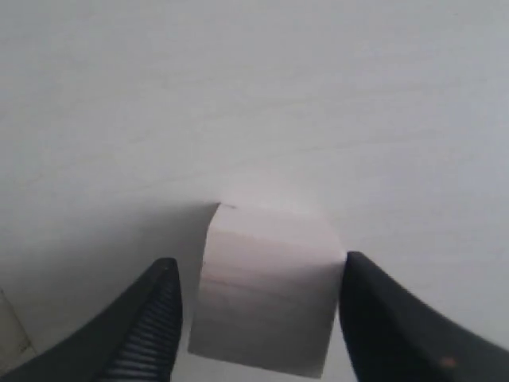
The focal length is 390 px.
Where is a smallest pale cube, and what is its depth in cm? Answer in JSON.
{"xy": [271, 278], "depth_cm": 11.2}
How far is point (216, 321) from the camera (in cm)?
11.4
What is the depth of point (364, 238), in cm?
14.9
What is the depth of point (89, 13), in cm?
14.2
